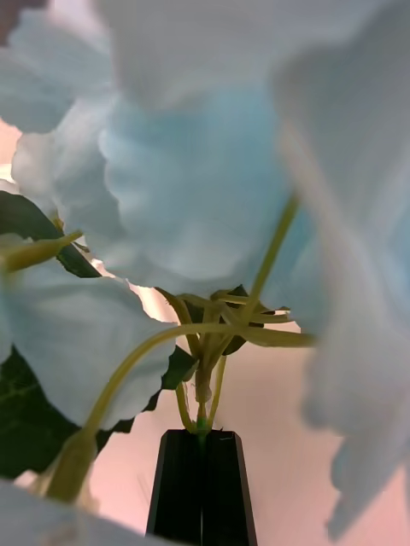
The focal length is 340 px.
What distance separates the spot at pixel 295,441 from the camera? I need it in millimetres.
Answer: 327 millimetres
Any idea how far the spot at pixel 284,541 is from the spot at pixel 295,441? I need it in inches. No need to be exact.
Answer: 3 inches
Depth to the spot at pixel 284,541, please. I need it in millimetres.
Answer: 304 millimetres
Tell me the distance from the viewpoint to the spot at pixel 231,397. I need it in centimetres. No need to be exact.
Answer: 32 centimetres
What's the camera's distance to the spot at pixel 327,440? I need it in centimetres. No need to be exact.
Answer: 33 centimetres
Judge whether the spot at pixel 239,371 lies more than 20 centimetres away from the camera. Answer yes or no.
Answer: yes
